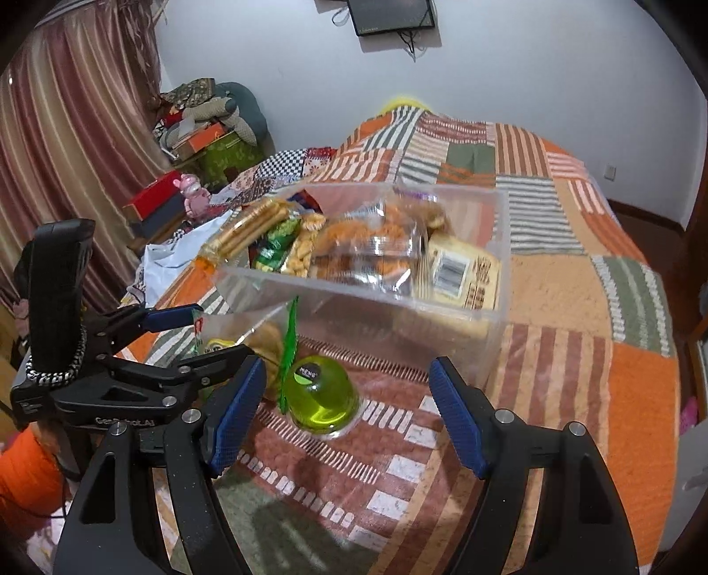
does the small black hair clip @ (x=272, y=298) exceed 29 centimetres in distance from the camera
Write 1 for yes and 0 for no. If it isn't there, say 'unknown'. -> unknown
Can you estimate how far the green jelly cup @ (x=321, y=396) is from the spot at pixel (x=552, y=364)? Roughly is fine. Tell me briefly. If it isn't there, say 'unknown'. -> They're about 16 centimetres apart.
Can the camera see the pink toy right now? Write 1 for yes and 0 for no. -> 1
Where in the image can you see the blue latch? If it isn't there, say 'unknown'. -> unknown
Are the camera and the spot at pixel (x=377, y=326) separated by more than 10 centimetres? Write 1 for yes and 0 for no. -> 1
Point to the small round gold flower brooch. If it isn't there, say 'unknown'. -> unknown
